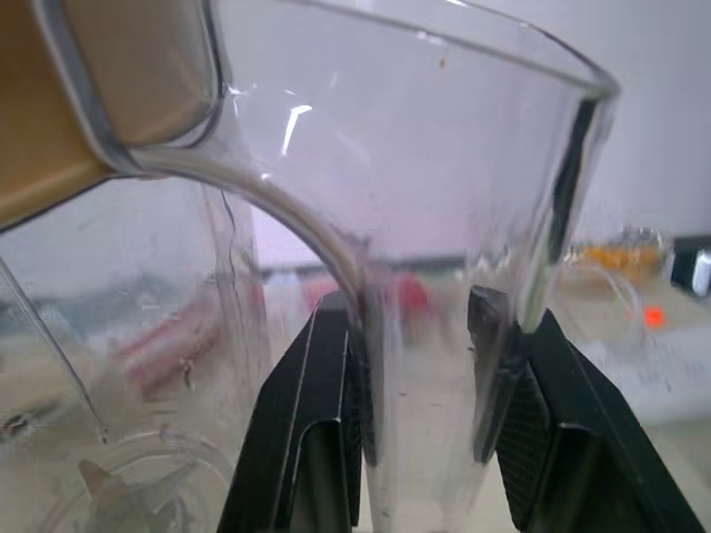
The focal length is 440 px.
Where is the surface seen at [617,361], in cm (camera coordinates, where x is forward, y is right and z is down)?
(37.5, 23.3, 8.4)

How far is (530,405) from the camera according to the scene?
64 mm

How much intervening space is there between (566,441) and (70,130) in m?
0.100

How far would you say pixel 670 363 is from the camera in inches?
14.57

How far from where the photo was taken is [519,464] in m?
0.067

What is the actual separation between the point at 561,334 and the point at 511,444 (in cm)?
2.0

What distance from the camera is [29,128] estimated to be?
7.8cm

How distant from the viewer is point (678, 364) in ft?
1.208

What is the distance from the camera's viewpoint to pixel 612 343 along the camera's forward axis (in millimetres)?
396

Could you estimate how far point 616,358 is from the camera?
0.379m

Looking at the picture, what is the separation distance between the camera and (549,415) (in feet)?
0.202

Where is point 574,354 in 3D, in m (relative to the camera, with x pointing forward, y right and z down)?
(0.073, 0.038, 0.015)

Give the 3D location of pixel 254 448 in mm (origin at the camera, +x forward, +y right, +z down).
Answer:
(60, -14, 26)

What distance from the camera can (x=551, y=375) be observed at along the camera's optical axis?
0.064m
